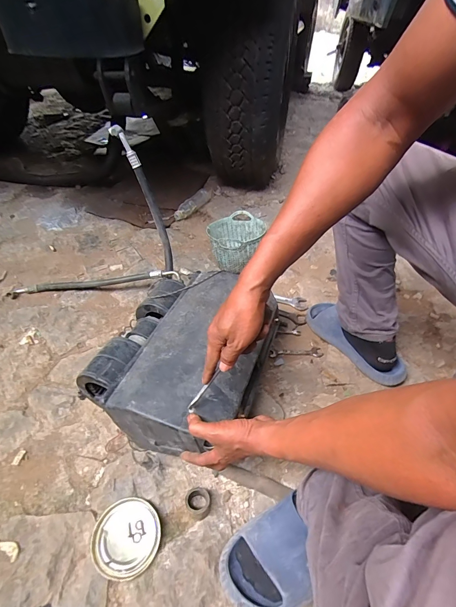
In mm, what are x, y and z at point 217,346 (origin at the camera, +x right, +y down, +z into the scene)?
(-14, 58, 419)

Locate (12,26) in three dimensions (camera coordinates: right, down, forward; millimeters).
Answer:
(-406, -522, 583)

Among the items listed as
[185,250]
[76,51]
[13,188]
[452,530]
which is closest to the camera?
[452,530]

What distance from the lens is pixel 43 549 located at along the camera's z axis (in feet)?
1.569

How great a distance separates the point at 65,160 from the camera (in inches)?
62.45

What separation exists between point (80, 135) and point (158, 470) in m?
1.962

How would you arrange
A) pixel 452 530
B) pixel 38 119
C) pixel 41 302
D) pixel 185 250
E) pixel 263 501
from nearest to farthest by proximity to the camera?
pixel 452 530, pixel 263 501, pixel 41 302, pixel 185 250, pixel 38 119

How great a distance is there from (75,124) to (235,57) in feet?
4.775

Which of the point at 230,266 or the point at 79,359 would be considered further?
the point at 230,266

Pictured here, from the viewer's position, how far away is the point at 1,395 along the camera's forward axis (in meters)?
0.677

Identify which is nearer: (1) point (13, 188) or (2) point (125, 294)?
(2) point (125, 294)

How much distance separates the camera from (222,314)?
0.401m

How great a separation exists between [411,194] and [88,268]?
35.47 inches

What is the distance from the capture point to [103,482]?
0.560 m

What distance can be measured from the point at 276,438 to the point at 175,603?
0.300 meters

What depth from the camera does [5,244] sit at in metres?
1.065

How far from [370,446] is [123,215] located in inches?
47.08

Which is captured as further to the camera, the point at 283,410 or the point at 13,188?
the point at 13,188

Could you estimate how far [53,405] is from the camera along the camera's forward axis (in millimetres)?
657

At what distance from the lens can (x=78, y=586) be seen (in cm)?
45.6

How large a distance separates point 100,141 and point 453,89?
1892mm

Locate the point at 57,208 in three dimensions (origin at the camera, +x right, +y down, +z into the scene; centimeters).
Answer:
(-68.8, -38.4, 124.9)

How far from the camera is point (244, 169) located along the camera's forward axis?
1.209 m
